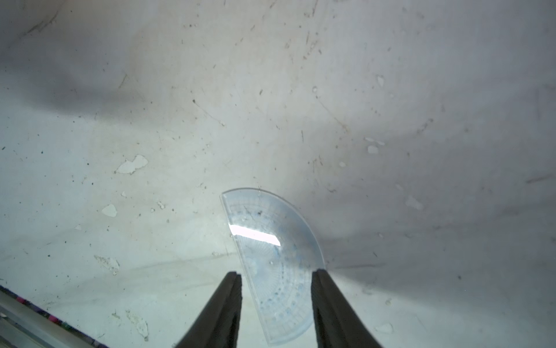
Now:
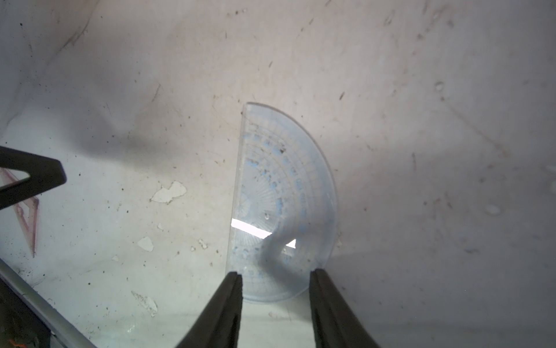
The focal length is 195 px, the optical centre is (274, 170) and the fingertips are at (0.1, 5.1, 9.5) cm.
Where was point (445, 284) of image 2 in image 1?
[320, 213]
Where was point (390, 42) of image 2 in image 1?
[288, 59]
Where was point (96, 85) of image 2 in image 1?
[64, 69]
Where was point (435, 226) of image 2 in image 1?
[314, 177]
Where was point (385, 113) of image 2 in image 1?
[286, 105]
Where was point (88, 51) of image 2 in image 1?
[55, 39]
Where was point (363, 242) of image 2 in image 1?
[274, 191]
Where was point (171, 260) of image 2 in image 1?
[133, 222]
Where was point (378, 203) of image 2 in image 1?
[282, 164]
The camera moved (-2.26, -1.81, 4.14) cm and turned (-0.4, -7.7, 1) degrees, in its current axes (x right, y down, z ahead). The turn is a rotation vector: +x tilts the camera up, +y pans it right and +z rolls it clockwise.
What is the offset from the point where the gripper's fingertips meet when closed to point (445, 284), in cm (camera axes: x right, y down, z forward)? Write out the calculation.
Match in image 1: (320, 213)
Lens distortion: small
Without the rotation = (320, 213) rotated by (0.4, 7.7, -1) degrees = (349, 212)
Disparity in x = 349 − 445 = -96 px
Pixels from centre = 349 − 274 = 75 px
Depth = (focal length × move right − pixels from centre × move ahead) ÷ disparity = (195 × (-2.26) − 75 × 4.14) ÷ (-96) = (-440.7 − 310.5) ÷ (-96) = -751.2 ÷ (-96) = 7.8 cm
Right of the camera ≈ 6.9 cm
Down from the camera ≈ 4.3 cm
From the fingertips = (right, down, depth) − fingertips = (6.9, 4.3, 7.8) − (0.1, 5.1, 9.5) = (6.8, -0.8, -1.7) cm
Between the fingers? no
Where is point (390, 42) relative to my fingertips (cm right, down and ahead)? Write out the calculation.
Match in image 1: (288, 59)
Lens distortion: small
Without the rotation = (288, 59) rotated by (0.4, 7.7, -1) degrees = (313, 55)
Disparity in x = 313 − 390 = -77 px
Pixels from centre = 313 − 274 = 39 px
Depth = (focal length × move right − pixels from centre × move ahead) ÷ disparity = (195 × (-2.26) − 39 × 4.14) ÷ (-77) = (-440.7 − 161.46) ÷ (-77) = -602.16 ÷ (-77) = 7.8 cm
Right of the camera ≈ 4.7 cm
Down from the camera ≈ -4.8 cm
From the fingertips = (right, down, depth) − fingertips = (4.7, -4.8, 7.8) − (0.1, 5.1, 9.5) = (4.6, -9.9, -1.7) cm
Between the fingers? no
